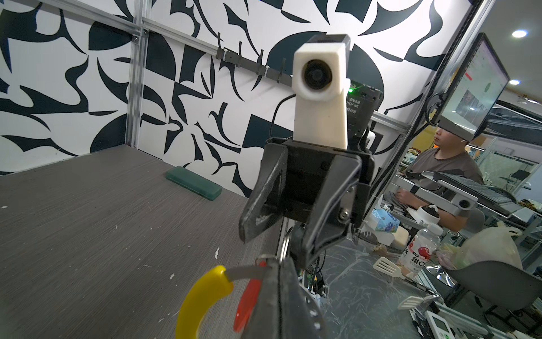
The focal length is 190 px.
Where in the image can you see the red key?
(247, 305)

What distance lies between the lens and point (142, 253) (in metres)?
0.425

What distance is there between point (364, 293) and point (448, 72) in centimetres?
67.2

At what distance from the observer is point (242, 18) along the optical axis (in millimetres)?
644

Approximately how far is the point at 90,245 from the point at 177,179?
0.296m

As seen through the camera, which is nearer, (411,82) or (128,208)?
(128,208)

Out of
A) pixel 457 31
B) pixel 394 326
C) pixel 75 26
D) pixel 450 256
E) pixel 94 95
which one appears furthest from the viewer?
pixel 450 256

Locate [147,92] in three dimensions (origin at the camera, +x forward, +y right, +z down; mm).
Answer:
(769, -533, -265)

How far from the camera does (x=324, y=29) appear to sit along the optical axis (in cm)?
62.2

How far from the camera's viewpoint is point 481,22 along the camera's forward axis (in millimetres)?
534

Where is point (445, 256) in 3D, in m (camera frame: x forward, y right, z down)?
(1.124, 0.992, 0.526)

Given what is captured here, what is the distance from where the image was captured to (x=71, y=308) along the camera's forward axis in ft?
1.019

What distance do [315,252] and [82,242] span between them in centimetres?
53.4

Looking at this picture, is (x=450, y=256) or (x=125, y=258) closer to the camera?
(x=125, y=258)

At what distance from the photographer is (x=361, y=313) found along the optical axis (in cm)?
48.7

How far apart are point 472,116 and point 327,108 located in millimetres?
728

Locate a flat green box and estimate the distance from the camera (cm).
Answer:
(194, 181), 68.1 cm

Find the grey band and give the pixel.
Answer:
(246, 271)

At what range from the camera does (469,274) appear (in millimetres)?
1011

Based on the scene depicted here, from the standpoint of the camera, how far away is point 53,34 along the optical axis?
49.5 centimetres
